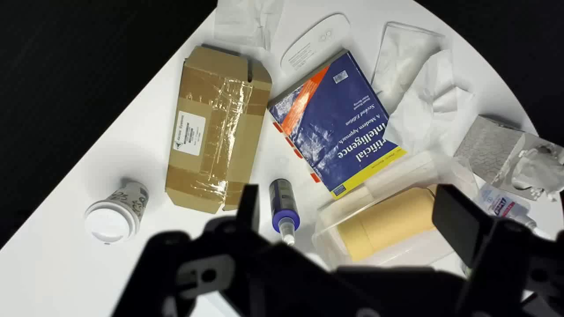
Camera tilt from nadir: 21 deg
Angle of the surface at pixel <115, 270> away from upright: 90 deg
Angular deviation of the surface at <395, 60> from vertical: 89 deg
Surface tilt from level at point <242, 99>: 2 deg
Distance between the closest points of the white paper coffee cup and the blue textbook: 29.4 cm
